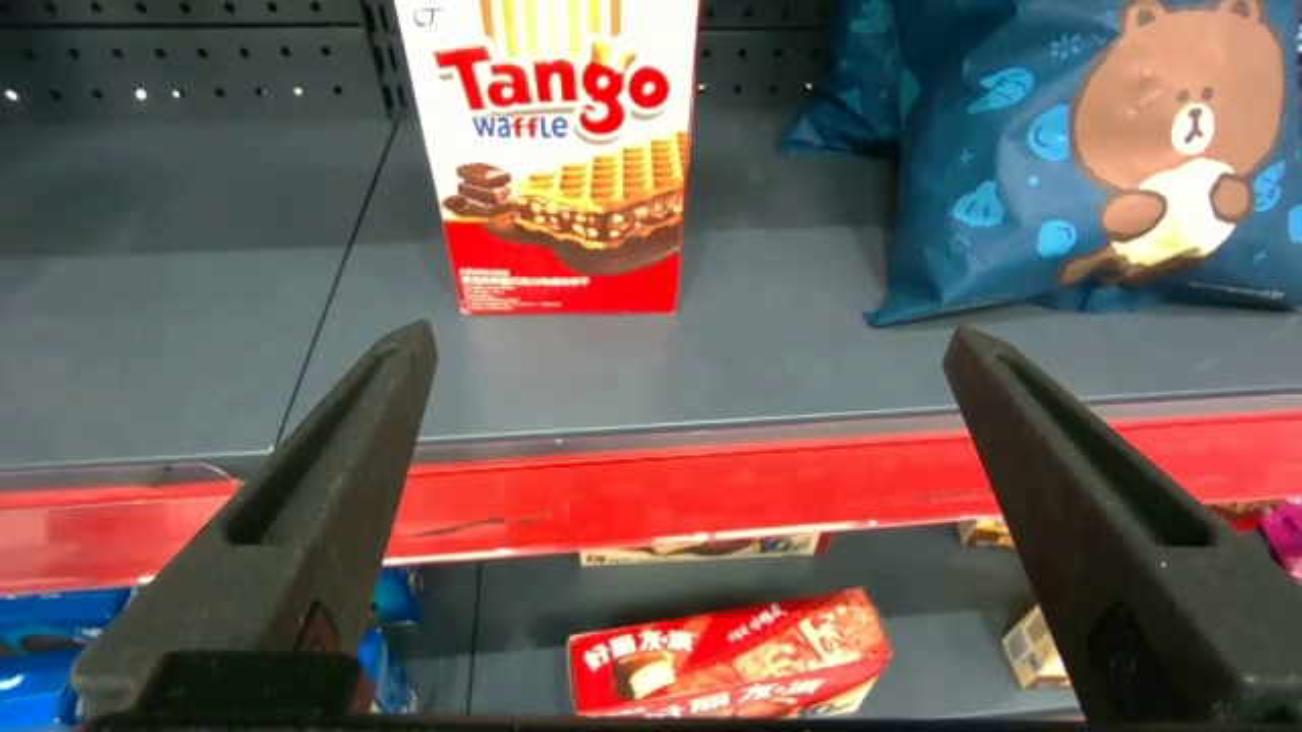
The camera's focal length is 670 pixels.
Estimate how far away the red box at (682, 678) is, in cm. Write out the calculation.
True size ≈ 24.6 cm
Endpoints: (571, 697), (890, 644)
Size in the image = sqrt((890 - 571)^2 + (697 - 644)^2) = 323 px
Depth = focal length * true size / size in the image = 670 * 24.6 / 323 = 51.0 cm
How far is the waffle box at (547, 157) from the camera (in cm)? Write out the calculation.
True size ≈ 9.7 cm
Endpoints: (428, 157), (688, 157)
Size in the image = 688 - 428 = 260 px
Depth = focal length * true size / size in the image = 670 * 9.7 / 260 = 25.0 cm
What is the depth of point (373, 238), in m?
0.34
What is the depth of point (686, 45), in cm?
22.2
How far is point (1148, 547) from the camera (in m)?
0.07
